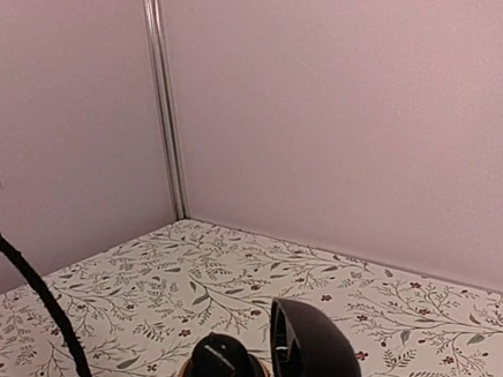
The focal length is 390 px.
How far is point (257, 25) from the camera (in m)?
0.686
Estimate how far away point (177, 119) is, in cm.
94.9
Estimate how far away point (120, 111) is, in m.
0.885
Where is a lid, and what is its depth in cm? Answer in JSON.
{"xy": [314, 360], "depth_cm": 8.4}
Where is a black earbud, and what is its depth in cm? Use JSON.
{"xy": [222, 363], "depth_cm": 9.1}
